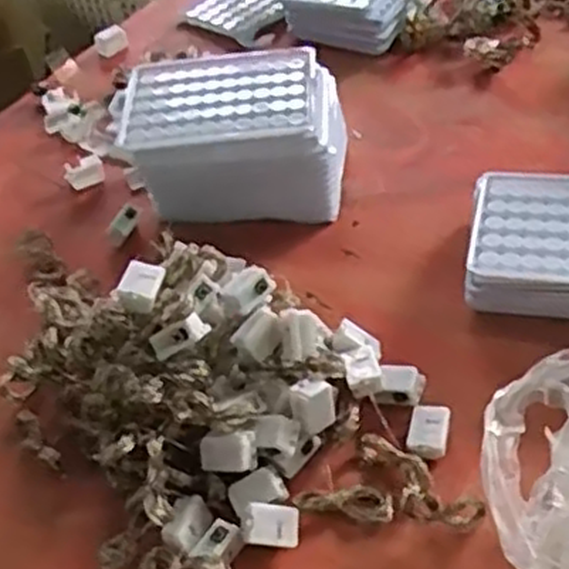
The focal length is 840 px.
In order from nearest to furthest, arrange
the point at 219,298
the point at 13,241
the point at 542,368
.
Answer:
the point at 542,368 → the point at 219,298 → the point at 13,241

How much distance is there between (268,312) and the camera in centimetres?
44.9

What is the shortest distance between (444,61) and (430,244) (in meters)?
0.21

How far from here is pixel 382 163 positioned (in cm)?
62.4

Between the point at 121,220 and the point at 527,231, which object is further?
the point at 121,220

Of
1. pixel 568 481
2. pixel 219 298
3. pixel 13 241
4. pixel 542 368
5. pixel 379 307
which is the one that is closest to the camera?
pixel 568 481

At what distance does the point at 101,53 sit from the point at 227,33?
4.44 inches

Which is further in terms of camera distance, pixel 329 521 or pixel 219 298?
pixel 219 298

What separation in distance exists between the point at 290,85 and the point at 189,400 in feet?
0.82

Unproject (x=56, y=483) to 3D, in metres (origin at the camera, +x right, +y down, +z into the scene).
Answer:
(-0.124, 0.108, 0.455)

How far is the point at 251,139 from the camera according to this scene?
53.8 centimetres

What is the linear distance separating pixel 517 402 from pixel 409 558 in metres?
0.09

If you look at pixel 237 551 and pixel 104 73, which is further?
pixel 104 73

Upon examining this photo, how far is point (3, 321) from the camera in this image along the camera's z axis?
54.8cm

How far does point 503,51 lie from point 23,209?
1.298 ft

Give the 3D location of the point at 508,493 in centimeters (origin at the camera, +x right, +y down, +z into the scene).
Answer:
(10.4, 9.6, 38.1)

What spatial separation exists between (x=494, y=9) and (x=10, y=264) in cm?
44.7

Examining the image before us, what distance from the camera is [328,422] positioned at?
0.43m

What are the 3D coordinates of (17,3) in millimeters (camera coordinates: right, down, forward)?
(-446, -470, 1437)

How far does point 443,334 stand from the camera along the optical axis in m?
0.50

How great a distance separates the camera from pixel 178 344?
1.400ft

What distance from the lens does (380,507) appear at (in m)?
0.42

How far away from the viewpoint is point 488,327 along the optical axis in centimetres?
50.2
